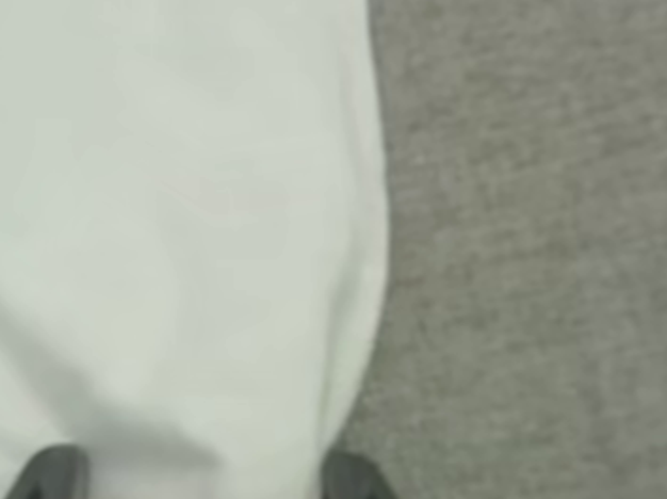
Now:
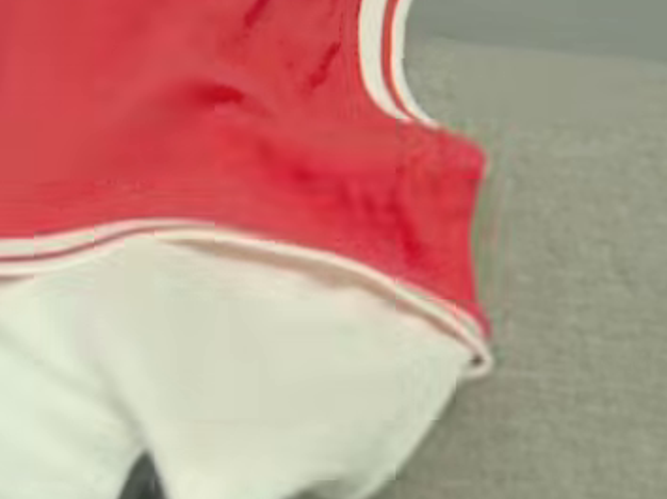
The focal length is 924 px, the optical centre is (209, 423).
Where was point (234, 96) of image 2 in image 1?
out of view
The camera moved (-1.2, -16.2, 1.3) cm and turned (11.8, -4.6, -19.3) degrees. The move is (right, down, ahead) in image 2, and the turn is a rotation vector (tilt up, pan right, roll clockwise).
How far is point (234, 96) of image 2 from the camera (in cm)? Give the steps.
Match in image 1: out of view, so can't triangulate
Estimated depth ≈ 22.3 cm
